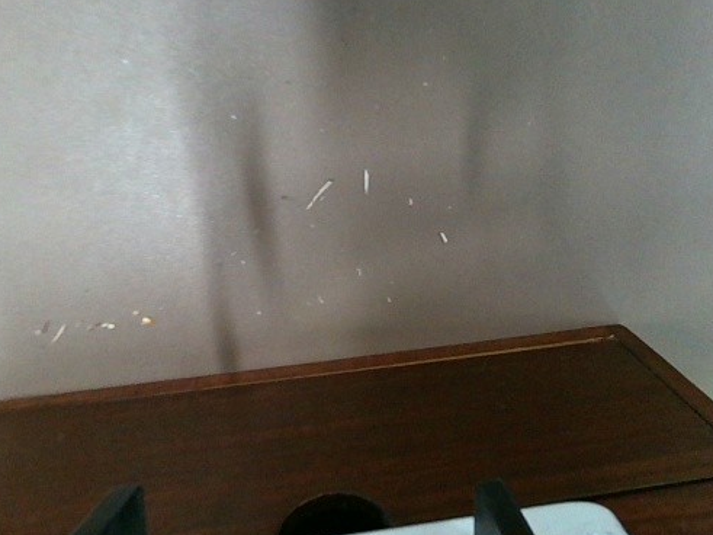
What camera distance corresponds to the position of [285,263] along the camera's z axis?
0.269 metres

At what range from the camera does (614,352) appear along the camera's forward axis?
0.941 ft

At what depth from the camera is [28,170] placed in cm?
23.7

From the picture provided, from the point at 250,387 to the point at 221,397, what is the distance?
0.59 inches

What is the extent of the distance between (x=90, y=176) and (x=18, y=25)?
6.2cm

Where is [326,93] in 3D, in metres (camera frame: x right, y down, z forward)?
(-0.013, -0.074, 0.243)

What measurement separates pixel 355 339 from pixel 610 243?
0.140 metres

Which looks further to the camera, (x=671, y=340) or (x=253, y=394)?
(x=671, y=340)

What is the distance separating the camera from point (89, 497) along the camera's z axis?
0.210 meters

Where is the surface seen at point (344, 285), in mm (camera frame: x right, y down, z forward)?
(-6, 9, 278)

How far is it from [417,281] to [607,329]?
113mm

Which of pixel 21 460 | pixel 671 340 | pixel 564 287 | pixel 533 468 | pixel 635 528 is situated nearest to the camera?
pixel 635 528

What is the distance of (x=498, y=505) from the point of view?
13.2 cm

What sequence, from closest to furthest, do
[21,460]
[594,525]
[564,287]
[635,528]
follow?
1. [594,525]
2. [635,528]
3. [21,460]
4. [564,287]

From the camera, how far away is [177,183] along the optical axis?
0.248m

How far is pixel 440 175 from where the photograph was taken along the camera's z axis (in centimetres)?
26.4

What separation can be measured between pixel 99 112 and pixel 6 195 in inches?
2.19

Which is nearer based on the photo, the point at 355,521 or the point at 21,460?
the point at 355,521

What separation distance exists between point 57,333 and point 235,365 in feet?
0.284

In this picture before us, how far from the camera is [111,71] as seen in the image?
22.7 centimetres

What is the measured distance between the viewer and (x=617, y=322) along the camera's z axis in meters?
0.310

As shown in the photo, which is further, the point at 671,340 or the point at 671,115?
the point at 671,340

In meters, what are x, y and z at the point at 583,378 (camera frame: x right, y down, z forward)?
(0.108, 0.053, 0.269)
